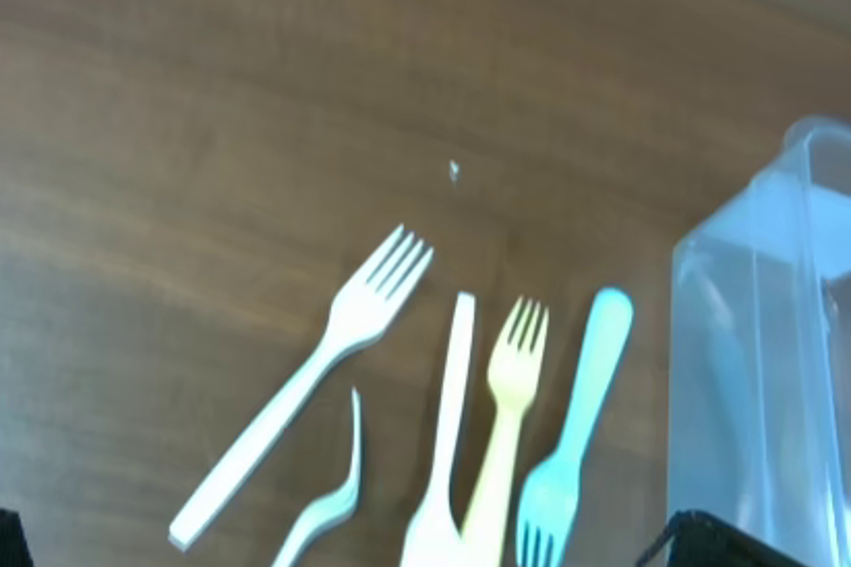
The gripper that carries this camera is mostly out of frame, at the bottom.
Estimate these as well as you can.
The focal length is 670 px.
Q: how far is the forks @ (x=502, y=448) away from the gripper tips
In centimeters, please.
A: ~22.3 cm
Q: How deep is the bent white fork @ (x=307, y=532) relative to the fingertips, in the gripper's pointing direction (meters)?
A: ~0.133 m
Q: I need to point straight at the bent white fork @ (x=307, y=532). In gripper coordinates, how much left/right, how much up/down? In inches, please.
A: Left 0.7 in, then down 5.1 in
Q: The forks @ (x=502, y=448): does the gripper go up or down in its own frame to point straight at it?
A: Down
